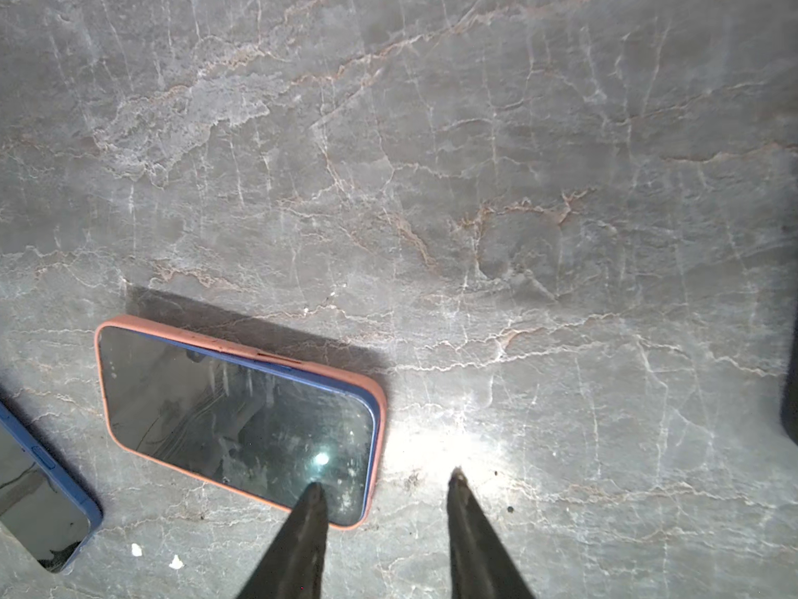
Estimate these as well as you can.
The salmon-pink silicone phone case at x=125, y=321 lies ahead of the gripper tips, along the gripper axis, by 0.09 metres.
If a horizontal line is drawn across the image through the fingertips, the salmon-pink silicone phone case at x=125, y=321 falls above it.
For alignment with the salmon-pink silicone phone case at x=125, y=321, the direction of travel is left.
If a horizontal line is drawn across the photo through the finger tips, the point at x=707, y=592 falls below it.
